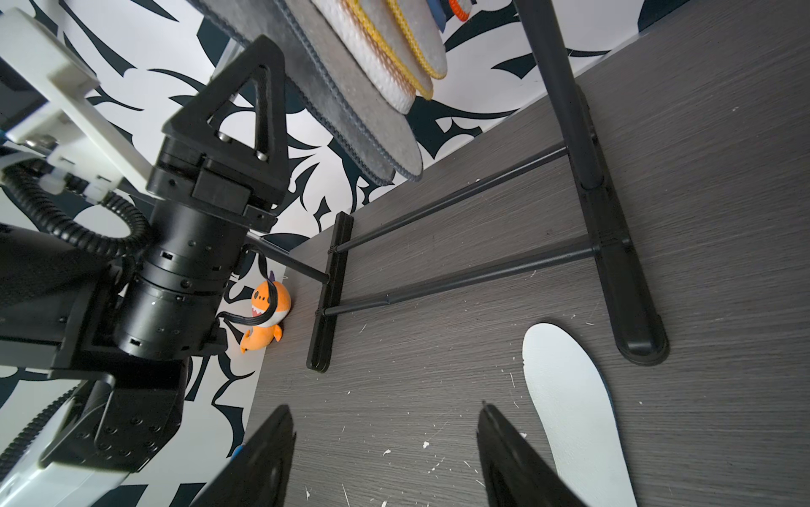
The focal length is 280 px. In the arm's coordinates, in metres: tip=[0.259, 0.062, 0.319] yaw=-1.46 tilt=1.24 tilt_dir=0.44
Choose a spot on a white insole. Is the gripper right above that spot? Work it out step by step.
White insole: at (563, 379)
Spot straight below the gripper: (606, 461)
Error right in the image ≈ -0.013 m
Error up in the image ≈ 0.071 m
Image right, in the arm's axes = (cos(yaw), sin(yaw)) = (cos(-1.46), sin(-1.46)) = (0.111, -0.994)
Image up, in the arm's axes = (-sin(yaw), cos(yaw)) = (0.994, 0.111)
Move = error right × image right + error up × image up = -0.013 × (0.111, -0.994) + 0.071 × (0.994, 0.111) = (0.069, 0.021) m
Target = tip + move = (0.259, 0.062) + (0.069, 0.021) = (0.328, 0.083) m
Distance to move = √(0.069² + 0.021²) = 0.072 m
Lined up (within 0.02 m)? 0.072 ≥ 0.02, so no
